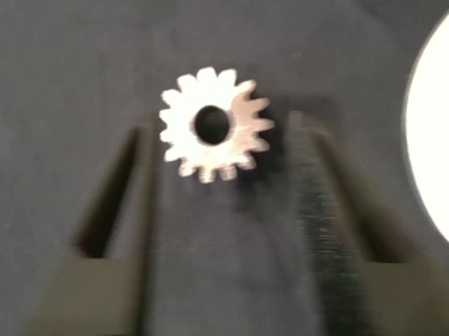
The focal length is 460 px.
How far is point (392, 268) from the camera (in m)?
0.079
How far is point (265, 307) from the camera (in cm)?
19.1
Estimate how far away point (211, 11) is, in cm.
18.8
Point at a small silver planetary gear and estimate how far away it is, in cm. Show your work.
Pixel: (211, 146)
Edge pixels: (202, 68), (228, 180)
Span in pixels = sqrt((228 - 202)^2 + (180 - 68)^2) = 115 px
True span: about 4.2 cm
Depth = focal length * true span / span in pixels = 460 * 4.2 / 115 = 16.8 cm
